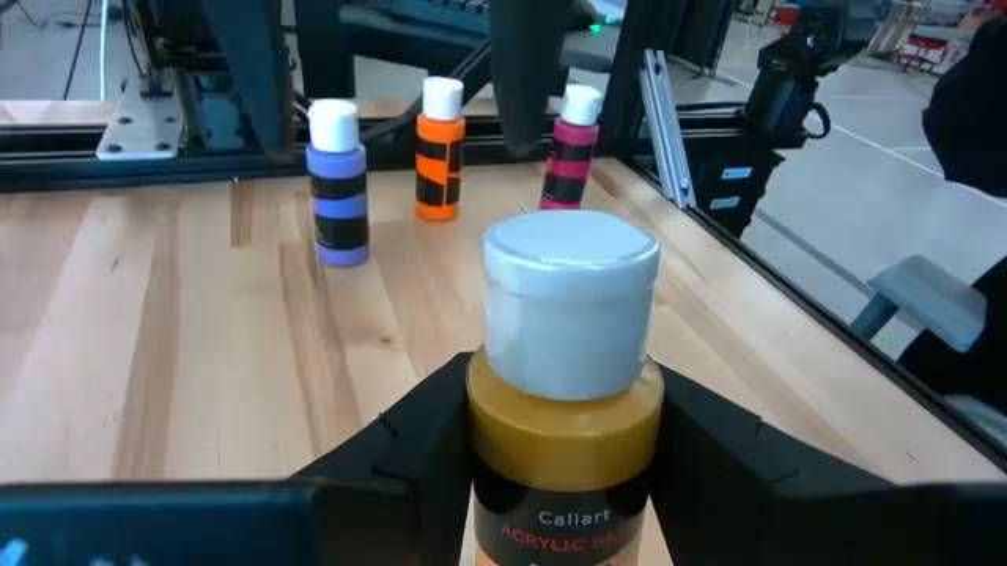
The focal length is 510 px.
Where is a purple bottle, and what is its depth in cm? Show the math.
Position in the image: (337, 156)
Edge pixels: (334, 99), (341, 267)
Size in the image = √((341 − 334)² + (267 − 99)²) = 168 px
Actual size ≈ 10.2 cm
Depth = focal length × actual size / size in the image = 510 × 10.2 / 168 = 31.0 cm
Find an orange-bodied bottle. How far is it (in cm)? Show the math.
Position in the image: (438, 123)
Edge pixels: (436, 221), (443, 78)
Size in the image = √((443 − 436)² + (221 − 78)²) = 143 px
Actual size ≈ 10.0 cm
Depth = focal length × actual size / size in the image = 510 × 10.0 / 143 = 35.7 cm
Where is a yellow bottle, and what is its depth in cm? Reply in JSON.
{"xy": [564, 379], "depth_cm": 7.5}
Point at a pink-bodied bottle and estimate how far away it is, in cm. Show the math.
Position in the image: (575, 132)
Edge pixels: (554, 144), (592, 152)
Size in the image = √((592 − 554)² + (152 − 144)²) = 39 px
Actual size ≈ 3.0 cm
Depth = focal length × actual size / size in the image = 510 × 3.0 / 39 = 39.2 cm
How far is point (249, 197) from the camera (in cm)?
38.0
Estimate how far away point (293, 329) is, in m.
0.280
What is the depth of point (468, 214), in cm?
40.0
